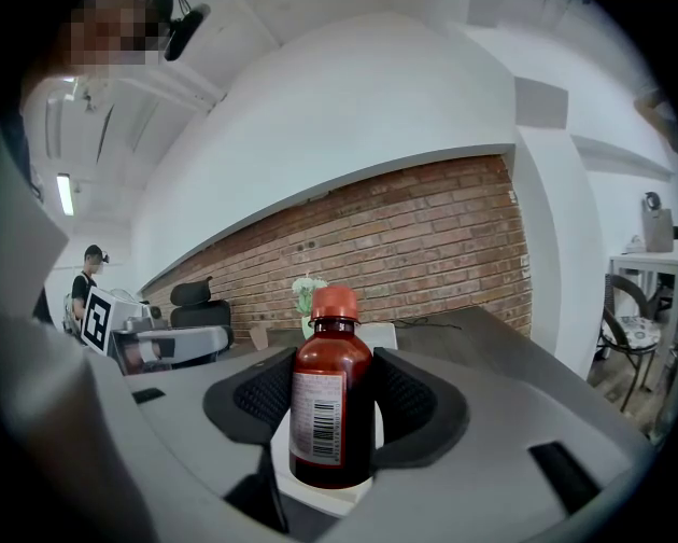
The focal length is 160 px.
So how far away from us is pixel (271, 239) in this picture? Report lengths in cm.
92.5cm
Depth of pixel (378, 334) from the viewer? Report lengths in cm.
47.0cm
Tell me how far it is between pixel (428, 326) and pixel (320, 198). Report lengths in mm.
791mm
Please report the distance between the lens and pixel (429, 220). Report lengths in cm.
66.3cm
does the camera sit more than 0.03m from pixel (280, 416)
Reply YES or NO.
YES
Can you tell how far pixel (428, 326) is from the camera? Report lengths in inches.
23.2in
